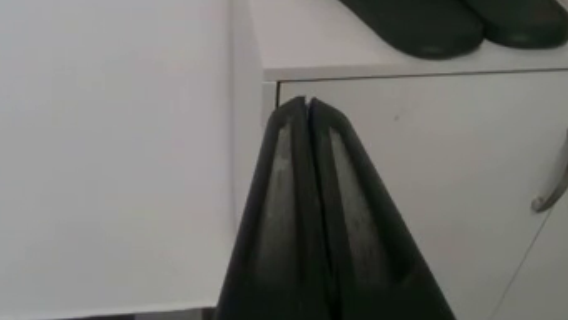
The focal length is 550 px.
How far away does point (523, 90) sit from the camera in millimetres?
340

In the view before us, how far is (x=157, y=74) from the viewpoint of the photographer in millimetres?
585

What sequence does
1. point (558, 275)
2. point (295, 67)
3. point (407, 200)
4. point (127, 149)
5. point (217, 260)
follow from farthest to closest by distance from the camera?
point (217, 260) > point (127, 149) > point (558, 275) > point (407, 200) > point (295, 67)

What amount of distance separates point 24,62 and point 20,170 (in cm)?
15.3

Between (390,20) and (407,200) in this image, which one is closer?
(390,20)

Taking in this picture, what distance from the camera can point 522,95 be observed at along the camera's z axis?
343 millimetres

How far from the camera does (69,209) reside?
0.693m

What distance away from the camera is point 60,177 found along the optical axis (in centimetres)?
65.6

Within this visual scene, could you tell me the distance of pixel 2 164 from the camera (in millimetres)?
631

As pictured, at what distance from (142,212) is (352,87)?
47.8cm

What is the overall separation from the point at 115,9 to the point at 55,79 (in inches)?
4.21

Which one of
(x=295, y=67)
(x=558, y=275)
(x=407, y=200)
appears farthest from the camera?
(x=558, y=275)

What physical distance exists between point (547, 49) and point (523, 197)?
4.98 inches

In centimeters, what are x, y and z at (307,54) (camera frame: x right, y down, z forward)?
(1.2, -6.0, 30.4)

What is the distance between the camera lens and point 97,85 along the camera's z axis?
0.584 meters

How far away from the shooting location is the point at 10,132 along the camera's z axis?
0.604 metres

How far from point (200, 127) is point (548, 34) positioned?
405mm

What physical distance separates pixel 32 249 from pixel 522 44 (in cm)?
66.3

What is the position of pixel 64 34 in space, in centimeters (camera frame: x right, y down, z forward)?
(-22.6, -12.9, 54.0)

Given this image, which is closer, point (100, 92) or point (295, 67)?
point (295, 67)

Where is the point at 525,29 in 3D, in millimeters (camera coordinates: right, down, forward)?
(143, -78, 326)

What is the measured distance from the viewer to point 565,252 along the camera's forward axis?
1.573ft

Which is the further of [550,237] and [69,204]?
[69,204]
